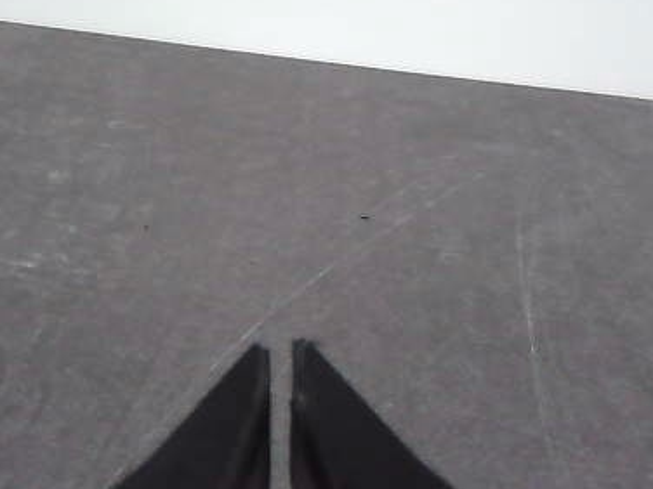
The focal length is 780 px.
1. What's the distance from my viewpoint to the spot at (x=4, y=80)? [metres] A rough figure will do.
Approx. 0.57 metres.
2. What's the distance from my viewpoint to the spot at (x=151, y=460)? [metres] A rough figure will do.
Approx. 0.09 metres.
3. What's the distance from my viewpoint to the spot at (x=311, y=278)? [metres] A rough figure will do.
Approx. 0.41 metres.
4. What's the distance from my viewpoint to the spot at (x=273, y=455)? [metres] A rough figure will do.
Approx. 0.31 metres.
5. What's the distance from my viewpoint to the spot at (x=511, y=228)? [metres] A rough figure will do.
Approx. 0.50 metres.
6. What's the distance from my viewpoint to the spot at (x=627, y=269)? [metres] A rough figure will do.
Approx. 0.47 metres.
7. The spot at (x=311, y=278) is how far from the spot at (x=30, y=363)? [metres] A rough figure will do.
Approx. 0.15 metres.
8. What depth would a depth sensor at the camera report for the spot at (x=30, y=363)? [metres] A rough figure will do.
Approx. 0.33 metres.
